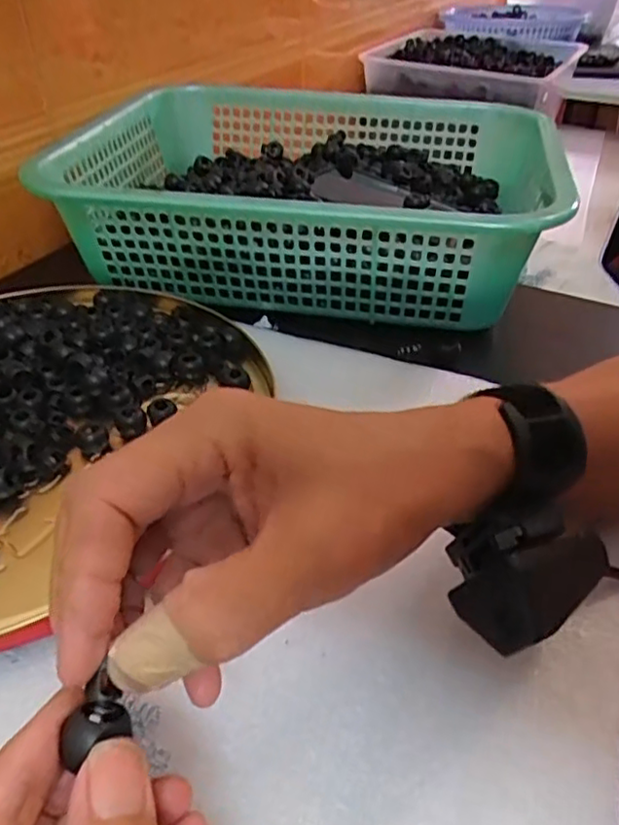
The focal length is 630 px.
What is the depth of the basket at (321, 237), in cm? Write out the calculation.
Edges: (20, 174), (577, 212)
Real size ≈ 46.1 cm
Apparent size = sqrt((577 - 20)^2 + (212 - 174)^2) = 558 px
Depth = focal length * real size / apparent size = 630 * 46.1 / 558 = 52.0 cm
